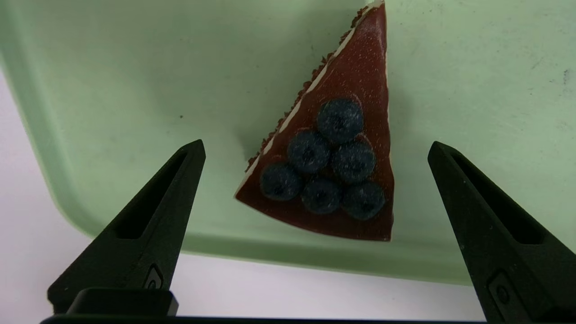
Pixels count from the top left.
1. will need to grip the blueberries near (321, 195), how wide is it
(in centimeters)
1.4 cm.
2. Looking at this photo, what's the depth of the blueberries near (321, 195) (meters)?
0.110 m.
